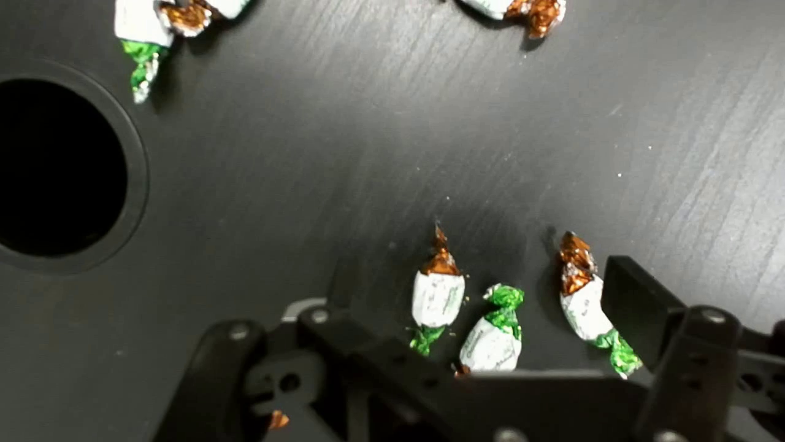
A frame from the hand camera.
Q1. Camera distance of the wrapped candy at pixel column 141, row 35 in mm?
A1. Relative to the camera, the wrapped candy at pixel column 141, row 35 sits at a depth of 170 millimetres.

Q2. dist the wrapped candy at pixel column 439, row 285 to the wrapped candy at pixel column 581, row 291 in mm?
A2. The distance separating the wrapped candy at pixel column 439, row 285 and the wrapped candy at pixel column 581, row 291 is roughly 60 millimetres.

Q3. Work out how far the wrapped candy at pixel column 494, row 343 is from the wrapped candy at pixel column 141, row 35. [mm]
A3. As the crow flies, the wrapped candy at pixel column 494, row 343 to the wrapped candy at pixel column 141, row 35 is 183 millimetres.

